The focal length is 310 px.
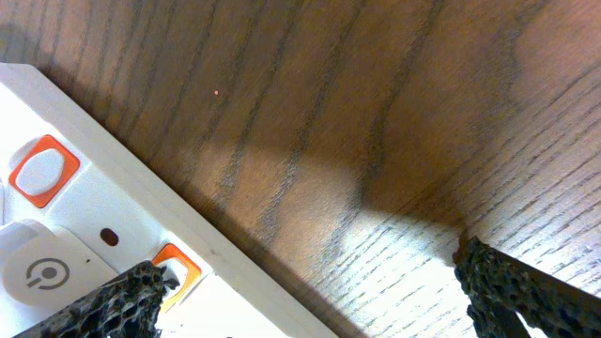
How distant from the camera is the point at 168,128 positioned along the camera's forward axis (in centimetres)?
11.0

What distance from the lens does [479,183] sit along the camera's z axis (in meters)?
0.090

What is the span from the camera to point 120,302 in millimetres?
79

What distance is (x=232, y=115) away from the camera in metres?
0.103

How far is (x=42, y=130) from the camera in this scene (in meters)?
0.100

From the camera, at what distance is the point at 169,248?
0.102m

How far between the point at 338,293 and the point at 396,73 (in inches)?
3.12

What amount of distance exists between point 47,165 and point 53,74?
0.040 m

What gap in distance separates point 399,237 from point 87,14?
0.131 metres

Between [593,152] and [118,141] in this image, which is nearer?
[593,152]

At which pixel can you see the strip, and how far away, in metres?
[94, 225], 0.101 metres

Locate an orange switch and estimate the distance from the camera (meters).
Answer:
[177, 268], 0.101 meters

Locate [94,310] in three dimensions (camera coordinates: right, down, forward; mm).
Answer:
(-47, 33, 70)

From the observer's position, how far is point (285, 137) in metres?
0.100

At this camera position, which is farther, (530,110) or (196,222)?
(196,222)

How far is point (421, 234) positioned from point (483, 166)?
0.028m

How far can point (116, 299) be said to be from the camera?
0.078 m

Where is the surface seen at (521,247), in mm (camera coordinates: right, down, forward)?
(69, 24, 93)
